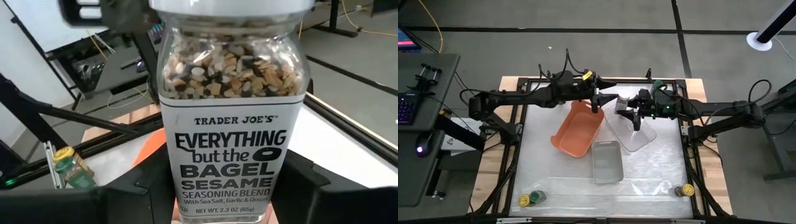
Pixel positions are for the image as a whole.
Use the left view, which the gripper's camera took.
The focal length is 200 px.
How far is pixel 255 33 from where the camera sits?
5.2 centimetres

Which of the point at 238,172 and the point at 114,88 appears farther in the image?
the point at 114,88

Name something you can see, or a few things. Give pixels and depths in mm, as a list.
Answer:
- jar (231,106): 59 mm

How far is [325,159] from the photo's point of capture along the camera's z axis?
0.423 meters

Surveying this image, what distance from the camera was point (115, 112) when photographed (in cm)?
269.6

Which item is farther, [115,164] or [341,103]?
[341,103]

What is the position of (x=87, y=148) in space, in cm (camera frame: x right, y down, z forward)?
(-40.9, 12.7, 69.5)

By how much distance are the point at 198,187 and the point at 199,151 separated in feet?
0.065

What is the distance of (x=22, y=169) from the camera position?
2.273ft

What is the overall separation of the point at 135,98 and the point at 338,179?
116.18 inches

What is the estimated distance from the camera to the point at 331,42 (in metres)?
2.616

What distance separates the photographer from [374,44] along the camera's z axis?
2277 millimetres

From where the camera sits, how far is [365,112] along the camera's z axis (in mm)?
1546

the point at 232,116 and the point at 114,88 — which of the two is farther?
the point at 114,88

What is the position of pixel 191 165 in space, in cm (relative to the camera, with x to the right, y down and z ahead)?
(-0.5, 1.9, 7.3)

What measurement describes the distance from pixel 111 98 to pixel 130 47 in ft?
5.825

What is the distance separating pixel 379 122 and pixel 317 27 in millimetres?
2213

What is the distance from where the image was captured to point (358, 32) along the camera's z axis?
2608 mm
